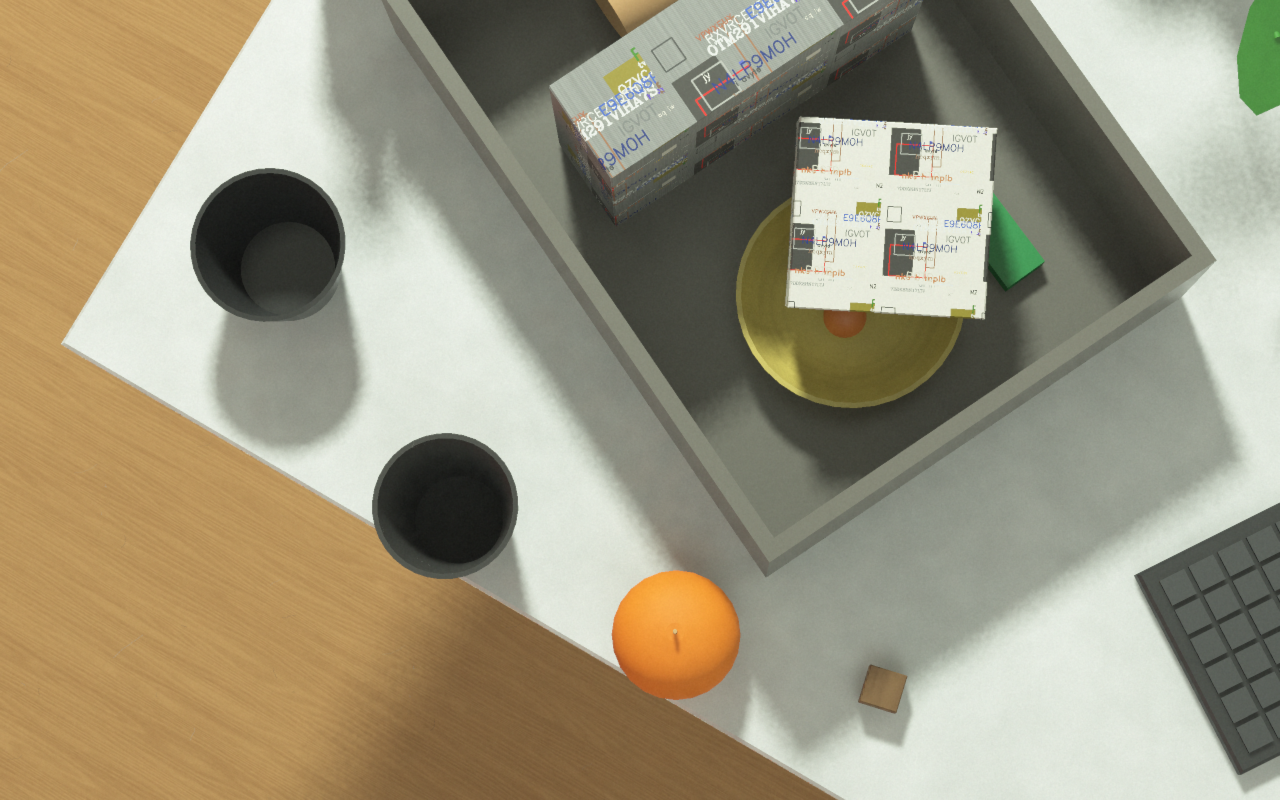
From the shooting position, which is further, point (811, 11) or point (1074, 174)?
point (1074, 174)

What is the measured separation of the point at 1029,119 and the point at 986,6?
0.286 ft

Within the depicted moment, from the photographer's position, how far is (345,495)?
1700mm

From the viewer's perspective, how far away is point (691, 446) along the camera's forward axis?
1.577m

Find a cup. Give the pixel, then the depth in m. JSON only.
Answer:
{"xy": [268, 246], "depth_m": 1.717}

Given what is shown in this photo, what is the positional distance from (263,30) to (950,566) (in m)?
0.527

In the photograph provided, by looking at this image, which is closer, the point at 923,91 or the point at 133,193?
the point at 923,91

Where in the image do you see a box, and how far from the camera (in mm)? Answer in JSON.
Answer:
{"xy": [891, 217], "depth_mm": 1591}

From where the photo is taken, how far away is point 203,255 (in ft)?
5.419

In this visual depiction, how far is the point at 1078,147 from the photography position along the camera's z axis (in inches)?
65.61

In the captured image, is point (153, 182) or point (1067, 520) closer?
point (1067, 520)

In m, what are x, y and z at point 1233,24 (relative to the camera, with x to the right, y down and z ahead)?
(0.358, -0.227, 1.722)

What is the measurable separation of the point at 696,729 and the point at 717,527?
0.648m

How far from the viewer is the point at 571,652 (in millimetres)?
2322

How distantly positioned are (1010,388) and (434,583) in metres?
0.857

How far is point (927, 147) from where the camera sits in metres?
1.588

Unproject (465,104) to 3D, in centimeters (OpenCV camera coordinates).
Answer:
(-9.8, -16.6, 160.6)

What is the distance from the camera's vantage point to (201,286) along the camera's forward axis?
67.67 inches

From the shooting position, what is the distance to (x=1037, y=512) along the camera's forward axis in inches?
66.41
